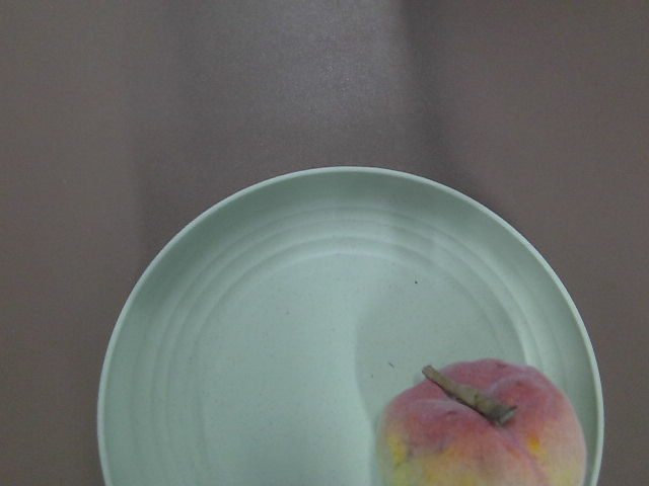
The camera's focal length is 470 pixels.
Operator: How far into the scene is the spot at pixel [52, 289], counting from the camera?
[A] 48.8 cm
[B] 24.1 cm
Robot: B
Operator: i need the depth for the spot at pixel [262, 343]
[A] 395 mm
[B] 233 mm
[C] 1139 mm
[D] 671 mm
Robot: B
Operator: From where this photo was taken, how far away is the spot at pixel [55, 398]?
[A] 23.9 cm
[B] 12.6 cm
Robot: A
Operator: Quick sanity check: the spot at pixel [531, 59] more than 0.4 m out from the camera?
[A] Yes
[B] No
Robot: B
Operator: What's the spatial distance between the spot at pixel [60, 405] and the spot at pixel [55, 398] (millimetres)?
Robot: 4 mm
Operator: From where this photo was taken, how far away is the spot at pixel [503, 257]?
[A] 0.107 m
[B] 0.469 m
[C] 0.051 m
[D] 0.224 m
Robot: D
